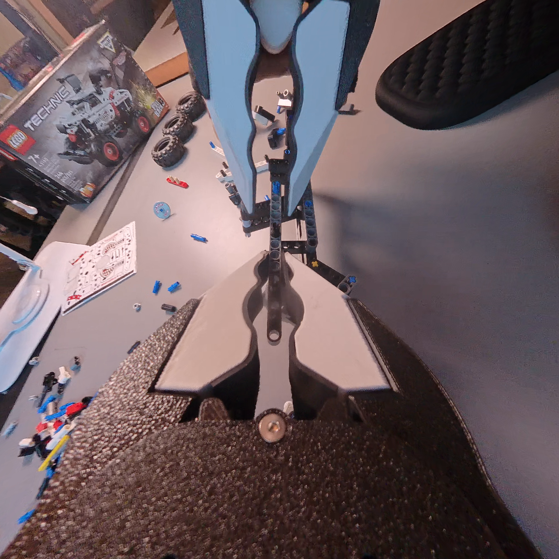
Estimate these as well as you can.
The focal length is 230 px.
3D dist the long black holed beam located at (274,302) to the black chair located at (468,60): 0.306 m
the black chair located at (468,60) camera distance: 0.225 m
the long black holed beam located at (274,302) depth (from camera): 0.125 m
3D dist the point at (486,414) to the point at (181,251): 0.314 m
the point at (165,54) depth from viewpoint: 0.560 m
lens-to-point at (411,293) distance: 0.178 m
